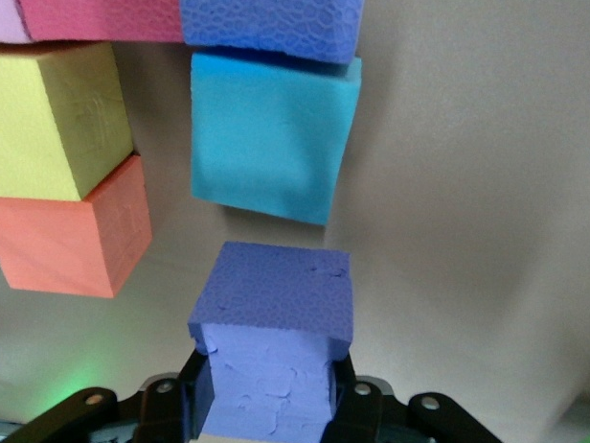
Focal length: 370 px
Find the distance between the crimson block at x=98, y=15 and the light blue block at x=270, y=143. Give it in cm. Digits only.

7.3

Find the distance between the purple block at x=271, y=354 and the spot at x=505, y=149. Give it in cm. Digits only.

15.2

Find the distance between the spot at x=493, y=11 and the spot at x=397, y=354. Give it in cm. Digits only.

22.4

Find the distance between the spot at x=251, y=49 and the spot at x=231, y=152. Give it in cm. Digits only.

3.9

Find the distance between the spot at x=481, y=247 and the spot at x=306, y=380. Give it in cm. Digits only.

13.9

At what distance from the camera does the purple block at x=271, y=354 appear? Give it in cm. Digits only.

13.7

